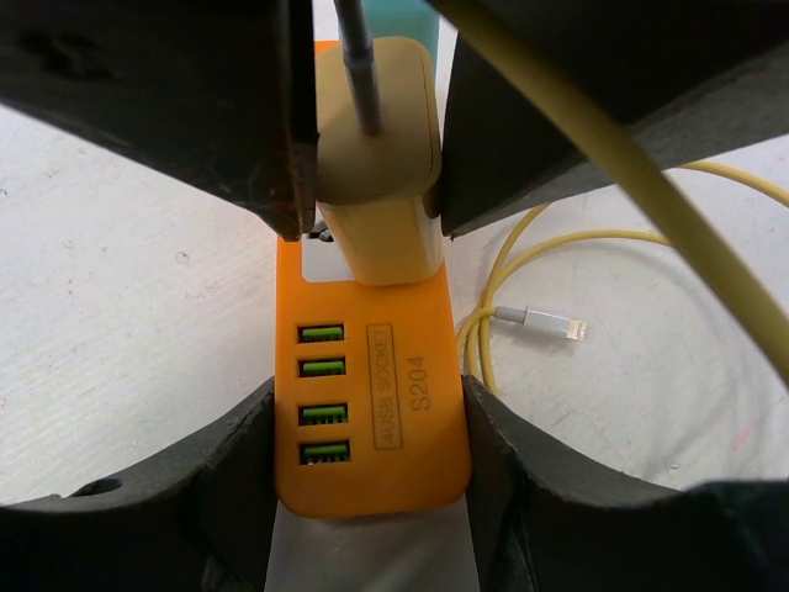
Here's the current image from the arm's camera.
camera range to the orange socket strip ... 11.7 centimeters
width across the orange socket strip ... 4.7 centimeters
the orange socket strip seen at column 371, row 432 distance from the white connector seen at column 549, row 323 ... 7.9 centimeters
depth of the white connector ... 16.5 centimeters
